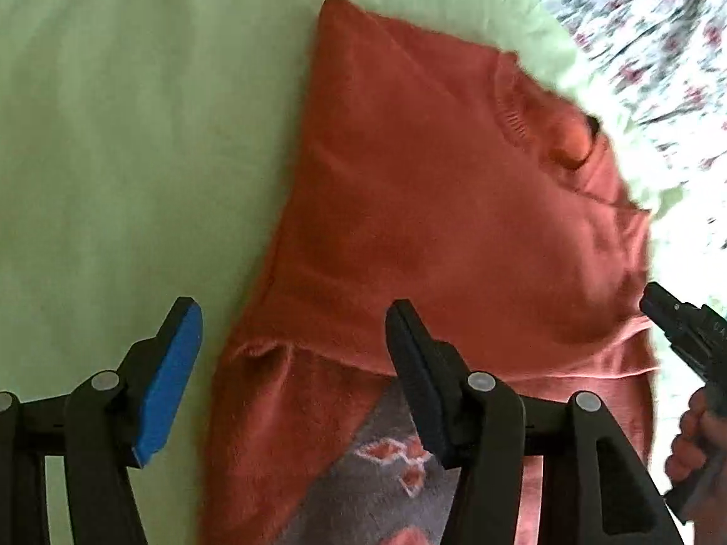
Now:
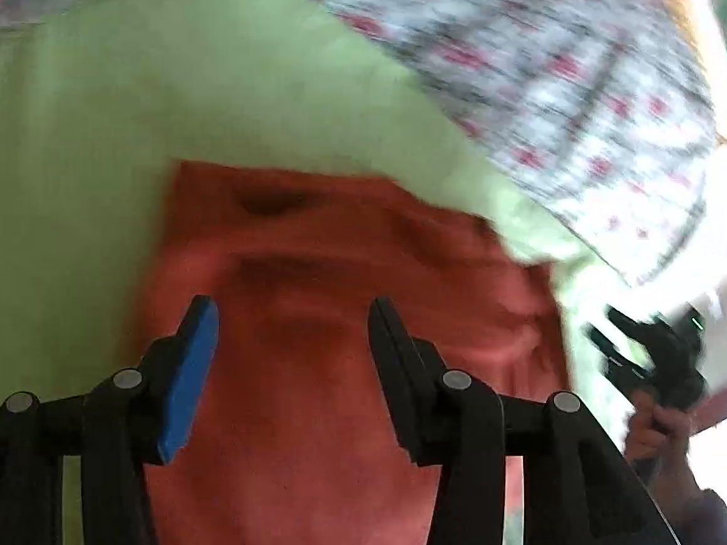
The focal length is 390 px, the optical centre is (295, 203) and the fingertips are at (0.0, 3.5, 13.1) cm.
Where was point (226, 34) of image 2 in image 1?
out of view
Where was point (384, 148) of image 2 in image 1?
[502, 33]
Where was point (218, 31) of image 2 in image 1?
out of view
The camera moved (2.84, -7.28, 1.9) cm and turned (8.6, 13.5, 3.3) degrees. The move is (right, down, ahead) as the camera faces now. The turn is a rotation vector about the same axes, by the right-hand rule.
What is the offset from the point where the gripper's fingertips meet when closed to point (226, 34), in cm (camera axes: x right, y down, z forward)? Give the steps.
Match in image 1: out of view, so can't triangulate
Estimated depth ≈ 28.7 cm
Right of the camera ≈ -5.5 cm
Down from the camera ≈ -13.6 cm
Offset = (right, down, depth) - fingertips = (-5.5, -13.6, 28.7) - (0.0, 3.5, 13.1) = (-5.5, -17.1, 15.6) cm
Between the fingers? no
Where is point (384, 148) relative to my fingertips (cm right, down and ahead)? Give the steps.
Match in image 1: (502, 33)
Lens distortion: too large to triangulate
Estimated depth ≈ 34.6 cm
Right of the camera ≈ 8.1 cm
Down from the camera ≈ -5.1 cm
Offset = (right, down, depth) - fingertips = (8.1, -5.1, 34.6) - (0.0, 3.5, 13.1) = (8.1, -8.6, 21.5) cm
Between the fingers? no
